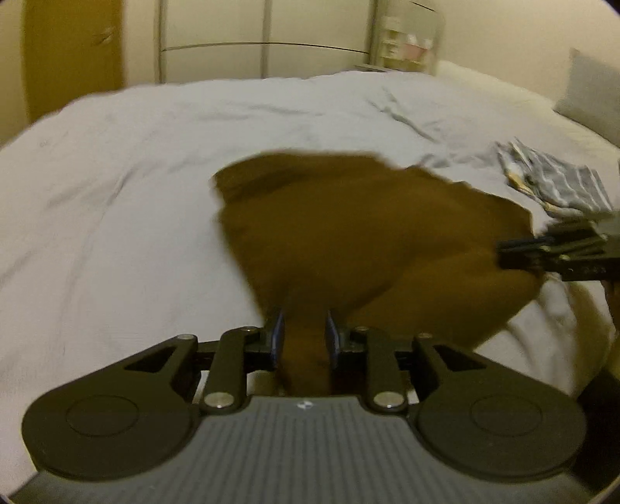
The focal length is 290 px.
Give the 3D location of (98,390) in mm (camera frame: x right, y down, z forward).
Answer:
(-54, 35, 54)

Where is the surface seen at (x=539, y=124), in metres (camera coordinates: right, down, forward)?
(1.165, -0.642, 1.016)

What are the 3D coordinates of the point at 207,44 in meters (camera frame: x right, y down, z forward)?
(-0.713, -1.472, 1.589)

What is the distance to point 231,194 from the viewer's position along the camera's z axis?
0.26 m

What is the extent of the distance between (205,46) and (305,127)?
66.94 inches

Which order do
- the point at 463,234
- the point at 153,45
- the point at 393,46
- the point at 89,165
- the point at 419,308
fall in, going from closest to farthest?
the point at 419,308 < the point at 463,234 < the point at 89,165 < the point at 153,45 < the point at 393,46

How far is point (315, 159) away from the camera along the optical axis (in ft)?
0.97

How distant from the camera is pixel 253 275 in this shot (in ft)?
0.70

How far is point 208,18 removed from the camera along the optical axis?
4.794 ft

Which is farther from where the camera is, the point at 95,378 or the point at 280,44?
the point at 280,44

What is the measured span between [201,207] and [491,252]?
0.994 feet

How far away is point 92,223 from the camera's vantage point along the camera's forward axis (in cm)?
24.9

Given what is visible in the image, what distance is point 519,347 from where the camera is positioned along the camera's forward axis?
0.19 m

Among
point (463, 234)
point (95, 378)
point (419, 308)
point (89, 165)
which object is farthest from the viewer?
point (89, 165)

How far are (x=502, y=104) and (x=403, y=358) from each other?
173.6 centimetres

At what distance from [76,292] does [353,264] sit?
0.22 meters

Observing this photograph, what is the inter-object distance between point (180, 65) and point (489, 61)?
2.08m

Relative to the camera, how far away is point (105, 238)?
0.23m

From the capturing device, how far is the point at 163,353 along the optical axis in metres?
0.08

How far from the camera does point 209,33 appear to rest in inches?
60.53

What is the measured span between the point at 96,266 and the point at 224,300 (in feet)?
0.41

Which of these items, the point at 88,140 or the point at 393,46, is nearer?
the point at 88,140
